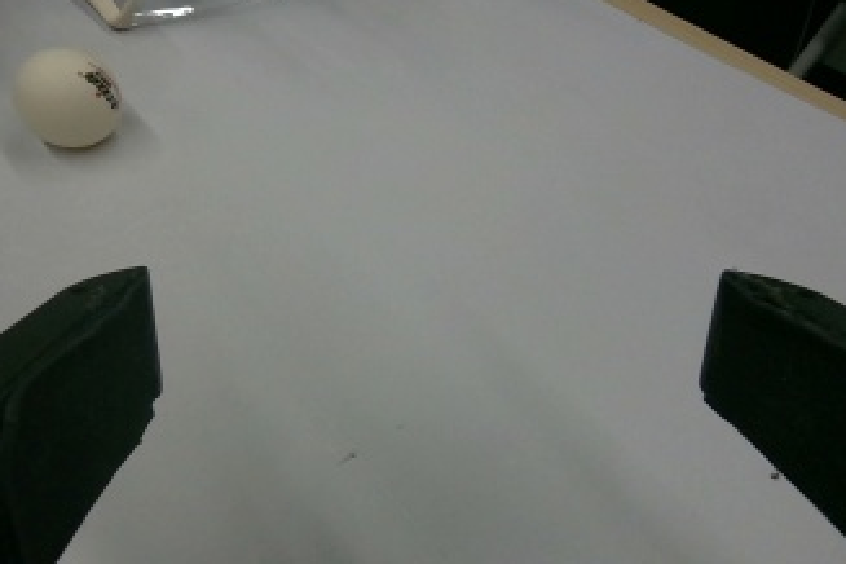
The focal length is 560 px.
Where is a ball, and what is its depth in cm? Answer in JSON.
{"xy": [68, 97], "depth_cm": 21.5}
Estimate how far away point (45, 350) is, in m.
0.062
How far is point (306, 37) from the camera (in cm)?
32.6
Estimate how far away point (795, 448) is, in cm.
7.4
